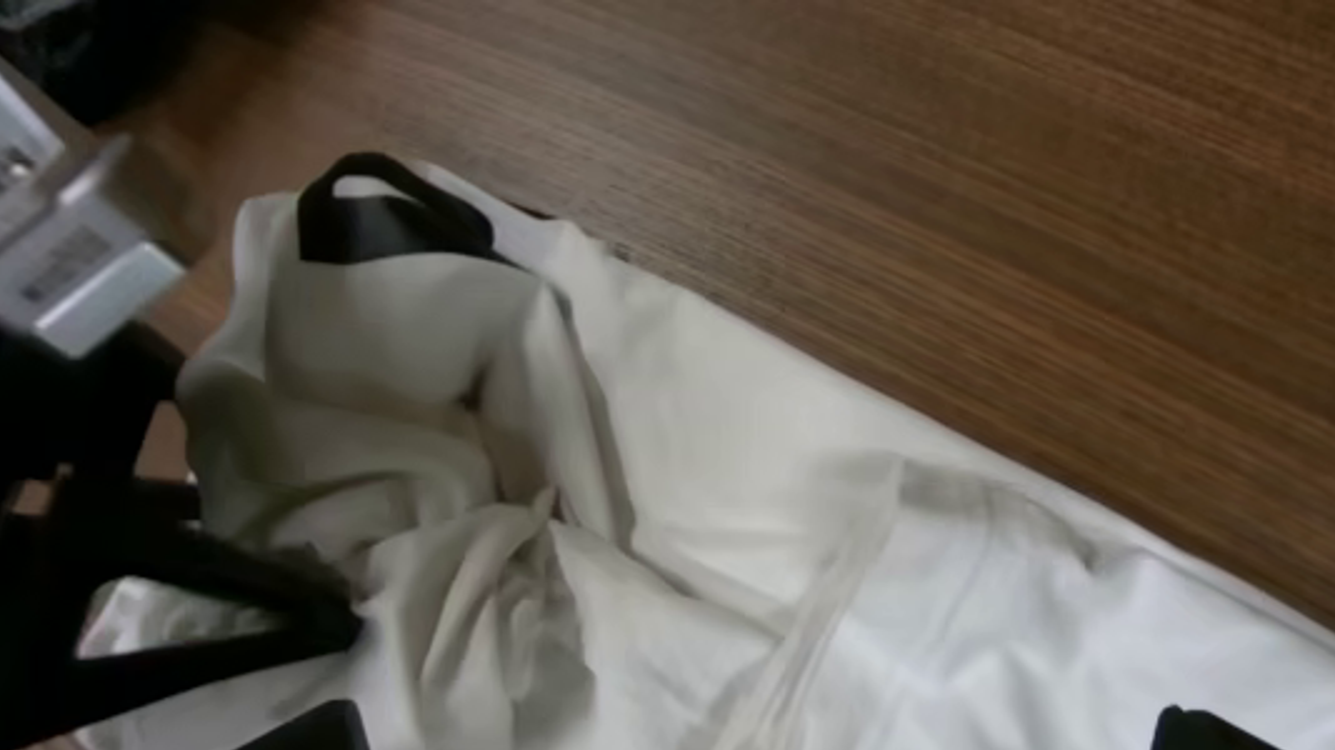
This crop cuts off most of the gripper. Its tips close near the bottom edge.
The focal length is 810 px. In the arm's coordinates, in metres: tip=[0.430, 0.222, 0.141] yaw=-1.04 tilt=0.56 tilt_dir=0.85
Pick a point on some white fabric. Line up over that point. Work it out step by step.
White fabric: at (811, 673)
Where the gripper would land: (873, 617)
Error right in the picture ~ -0.018 m
Error up in the picture ~ -0.017 m
Picture right, in the arm's axes = (cos(yaw), sin(yaw)) = (cos(-1.04), sin(-1.04)) = (0.506, -0.862)
Picture up, in the arm's axes = (-sin(yaw), cos(yaw)) = (0.862, 0.506)
Move = error right * picture right + error up * picture up = -0.018 * (0.506, -0.862) + (-0.017) * (0.862, 0.506) = (-0.024, 0.007) m
Target = tip + move = (0.430, 0.222) + (-0.024, 0.007) = (0.406, 0.229) m
Distance to move = sqrt((-0.024)**2 + 0.007**2) = 0.025 m
Lined up before the move (within 0.02 m)? 0.025 >= 0.02, so no
